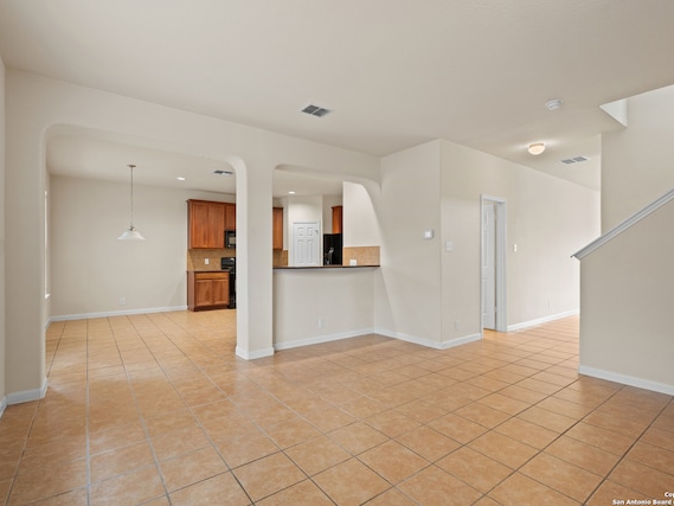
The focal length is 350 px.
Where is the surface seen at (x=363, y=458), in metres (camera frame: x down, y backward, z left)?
(1.24, -2.12, -0.16)

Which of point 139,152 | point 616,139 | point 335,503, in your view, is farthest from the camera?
point 139,152

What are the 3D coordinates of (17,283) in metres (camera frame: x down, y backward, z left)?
(0.25, -2.88, 2.63)

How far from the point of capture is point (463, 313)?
4927 millimetres

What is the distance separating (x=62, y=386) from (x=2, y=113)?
242cm

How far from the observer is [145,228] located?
7550 millimetres

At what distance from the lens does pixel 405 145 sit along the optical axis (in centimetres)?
486

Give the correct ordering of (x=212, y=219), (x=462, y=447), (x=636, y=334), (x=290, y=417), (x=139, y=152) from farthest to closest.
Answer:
(x=212, y=219) > (x=139, y=152) > (x=636, y=334) > (x=290, y=417) > (x=462, y=447)

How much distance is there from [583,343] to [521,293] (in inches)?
85.7

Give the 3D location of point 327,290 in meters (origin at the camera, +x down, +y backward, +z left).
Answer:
(0.55, -5.07, 0.14)

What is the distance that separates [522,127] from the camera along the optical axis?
4144 mm

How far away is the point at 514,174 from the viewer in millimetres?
5702

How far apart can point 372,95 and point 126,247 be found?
6384 mm

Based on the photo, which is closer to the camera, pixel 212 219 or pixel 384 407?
pixel 384 407

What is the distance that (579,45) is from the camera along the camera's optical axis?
2544mm

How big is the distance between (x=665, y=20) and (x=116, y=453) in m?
4.47

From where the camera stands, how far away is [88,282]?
22.7 feet

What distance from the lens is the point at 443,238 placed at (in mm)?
4624

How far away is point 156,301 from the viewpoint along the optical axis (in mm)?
7707

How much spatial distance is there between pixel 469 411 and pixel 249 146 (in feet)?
11.5

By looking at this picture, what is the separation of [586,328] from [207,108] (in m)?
4.55

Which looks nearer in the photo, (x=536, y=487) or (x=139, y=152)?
(x=536, y=487)

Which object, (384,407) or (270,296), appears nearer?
(384,407)
